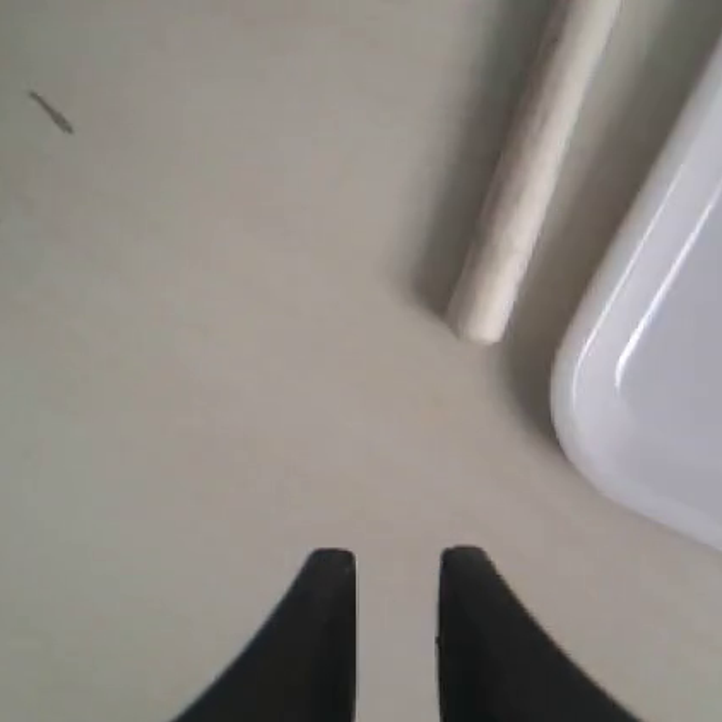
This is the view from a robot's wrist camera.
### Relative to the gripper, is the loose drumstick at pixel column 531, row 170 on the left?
no

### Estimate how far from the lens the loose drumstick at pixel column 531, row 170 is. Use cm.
20.3 centimetres or so.

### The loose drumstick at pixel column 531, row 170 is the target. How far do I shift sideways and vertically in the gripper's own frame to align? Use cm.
You'd move 3.3 centimetres to the right and 4.9 centimetres up.

